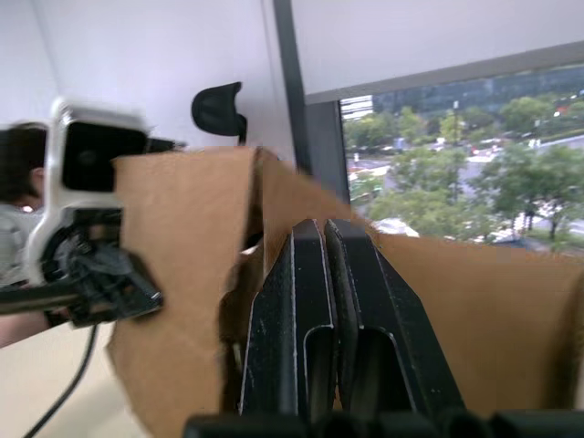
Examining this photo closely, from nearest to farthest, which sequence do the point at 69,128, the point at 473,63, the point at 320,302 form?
the point at 320,302
the point at 69,128
the point at 473,63

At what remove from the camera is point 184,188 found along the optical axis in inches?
4.82

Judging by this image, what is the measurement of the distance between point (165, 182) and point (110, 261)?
0.053 meters

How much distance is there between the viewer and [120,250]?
166 mm

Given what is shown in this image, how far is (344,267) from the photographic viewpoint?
0.072 metres

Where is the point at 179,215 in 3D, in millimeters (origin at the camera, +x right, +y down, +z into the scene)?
(-40, -1, 126)

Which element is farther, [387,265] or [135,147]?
[135,147]

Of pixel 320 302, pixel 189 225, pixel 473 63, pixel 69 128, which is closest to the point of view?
pixel 320 302

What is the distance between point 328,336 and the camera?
2.44 inches

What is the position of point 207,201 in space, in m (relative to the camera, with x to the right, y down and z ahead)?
(-0.026, -0.005, 0.110)

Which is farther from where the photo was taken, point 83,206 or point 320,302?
point 83,206

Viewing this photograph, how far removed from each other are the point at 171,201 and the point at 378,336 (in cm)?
9.6

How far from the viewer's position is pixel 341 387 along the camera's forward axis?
0.066m

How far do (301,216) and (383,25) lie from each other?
953 millimetres

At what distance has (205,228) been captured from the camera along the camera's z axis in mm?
109

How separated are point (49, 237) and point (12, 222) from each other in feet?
0.269

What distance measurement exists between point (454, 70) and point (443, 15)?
128 millimetres

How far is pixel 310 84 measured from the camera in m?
1.057

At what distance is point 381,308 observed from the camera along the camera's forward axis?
64 millimetres

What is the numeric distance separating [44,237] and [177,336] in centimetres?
12.0

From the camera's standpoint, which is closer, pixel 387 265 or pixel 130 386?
pixel 387 265

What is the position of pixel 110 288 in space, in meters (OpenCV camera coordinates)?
(-0.079, 0.031, 0.152)

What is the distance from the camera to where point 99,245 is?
0.177 meters
